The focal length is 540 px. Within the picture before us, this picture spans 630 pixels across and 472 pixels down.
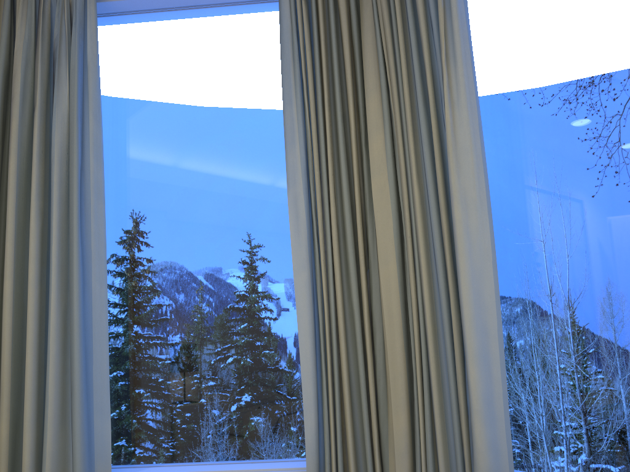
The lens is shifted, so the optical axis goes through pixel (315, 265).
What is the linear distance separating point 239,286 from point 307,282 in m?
0.25

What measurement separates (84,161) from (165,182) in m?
0.24

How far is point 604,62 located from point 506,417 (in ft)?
2.68

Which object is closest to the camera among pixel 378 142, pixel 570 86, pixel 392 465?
pixel 570 86

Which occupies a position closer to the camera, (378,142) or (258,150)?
(378,142)

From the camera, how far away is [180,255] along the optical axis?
5.51 ft

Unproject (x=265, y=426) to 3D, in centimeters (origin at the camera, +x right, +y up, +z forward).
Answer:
(-15, -47, 160)

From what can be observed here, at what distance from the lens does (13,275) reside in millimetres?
1537

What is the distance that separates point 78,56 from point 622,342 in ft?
5.36

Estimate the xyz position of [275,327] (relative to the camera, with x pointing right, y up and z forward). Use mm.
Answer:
(-117, -186, 1631)

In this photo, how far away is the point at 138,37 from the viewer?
1784mm

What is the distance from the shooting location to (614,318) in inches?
45.4

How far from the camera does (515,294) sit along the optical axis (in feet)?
4.36

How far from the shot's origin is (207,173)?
171cm

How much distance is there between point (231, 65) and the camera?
1.75 meters

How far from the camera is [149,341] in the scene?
5.41ft

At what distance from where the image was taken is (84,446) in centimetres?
147

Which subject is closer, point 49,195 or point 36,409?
point 36,409

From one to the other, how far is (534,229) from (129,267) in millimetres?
1166

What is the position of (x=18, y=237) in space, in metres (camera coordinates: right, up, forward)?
(-0.85, 0.08, 1.56)

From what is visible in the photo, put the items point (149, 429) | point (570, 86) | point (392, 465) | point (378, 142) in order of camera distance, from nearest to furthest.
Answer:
point (570, 86), point (392, 465), point (378, 142), point (149, 429)

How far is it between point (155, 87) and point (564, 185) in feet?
4.14

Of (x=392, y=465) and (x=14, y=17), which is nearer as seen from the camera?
(x=392, y=465)
